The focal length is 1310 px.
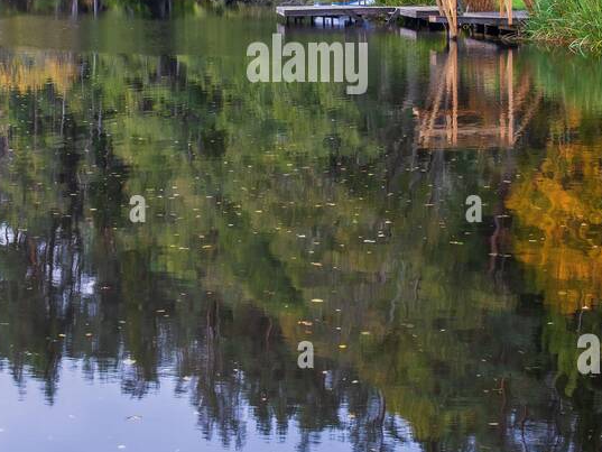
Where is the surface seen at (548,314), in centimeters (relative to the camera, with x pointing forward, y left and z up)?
(816, -153, -54)

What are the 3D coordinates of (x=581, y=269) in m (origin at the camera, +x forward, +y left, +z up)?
(9.16, -1.95, -0.30)

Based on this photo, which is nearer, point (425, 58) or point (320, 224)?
point (320, 224)

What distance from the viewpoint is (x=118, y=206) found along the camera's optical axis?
37.7 feet

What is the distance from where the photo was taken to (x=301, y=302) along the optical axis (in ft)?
28.1

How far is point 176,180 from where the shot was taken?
1276cm

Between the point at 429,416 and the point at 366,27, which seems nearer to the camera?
the point at 429,416

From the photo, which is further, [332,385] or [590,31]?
[590,31]

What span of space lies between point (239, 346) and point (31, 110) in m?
11.1

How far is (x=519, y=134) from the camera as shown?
15.4 meters

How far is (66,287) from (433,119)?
8.69 m

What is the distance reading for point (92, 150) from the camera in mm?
14601

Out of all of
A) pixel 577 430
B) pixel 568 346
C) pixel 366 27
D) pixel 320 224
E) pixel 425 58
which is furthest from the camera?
pixel 366 27

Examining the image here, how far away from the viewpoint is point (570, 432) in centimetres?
636

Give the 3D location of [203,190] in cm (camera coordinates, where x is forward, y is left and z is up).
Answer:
(1225, 91, 34)

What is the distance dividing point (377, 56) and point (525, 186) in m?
14.1

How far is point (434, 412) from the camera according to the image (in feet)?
21.8

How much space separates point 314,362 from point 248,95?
1264 cm

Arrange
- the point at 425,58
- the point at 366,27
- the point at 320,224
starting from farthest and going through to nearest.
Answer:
the point at 366,27 → the point at 425,58 → the point at 320,224

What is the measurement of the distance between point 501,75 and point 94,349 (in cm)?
1523

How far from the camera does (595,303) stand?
8.36m

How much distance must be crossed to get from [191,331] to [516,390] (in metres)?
2.09

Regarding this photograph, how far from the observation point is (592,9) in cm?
2677
